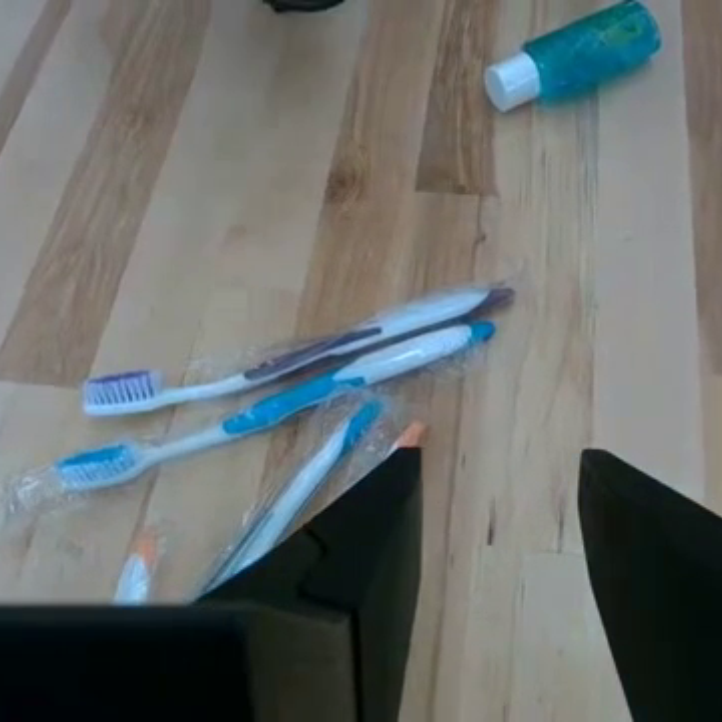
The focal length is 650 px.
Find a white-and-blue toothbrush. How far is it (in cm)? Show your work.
Position in the image: (111, 464)
Endpoints: (59, 483), (494, 332)
Size in the image = √((494 - 59)² + (483 - 332)²) = 460 px
Real size ≈ 18.6 cm
Depth = focal length × real size / size in the image = 650 × 18.6 / 460 = 26.3 cm
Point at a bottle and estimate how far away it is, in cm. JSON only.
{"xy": [602, 47], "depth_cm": 32.4}
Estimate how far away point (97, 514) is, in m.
0.260
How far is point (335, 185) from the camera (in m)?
0.321
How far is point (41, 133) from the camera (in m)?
0.343
